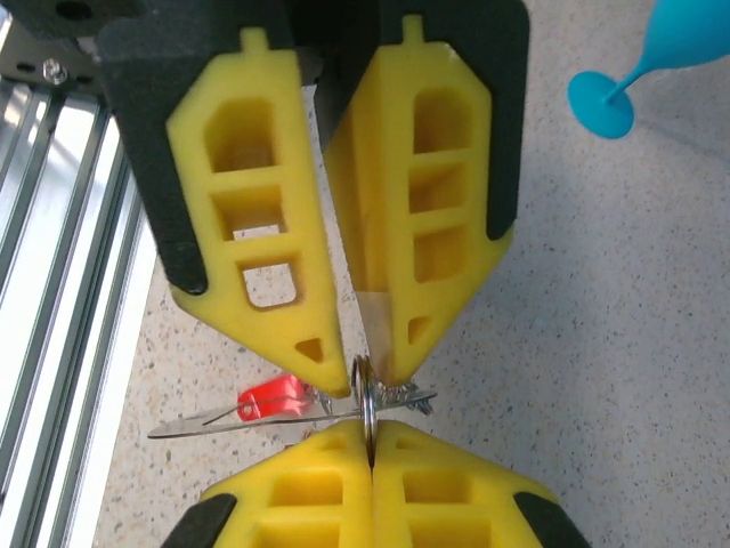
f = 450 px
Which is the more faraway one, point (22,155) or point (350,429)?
point (22,155)
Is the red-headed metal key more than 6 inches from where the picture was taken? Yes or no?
yes
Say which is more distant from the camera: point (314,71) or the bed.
There isn't a bed in this view.
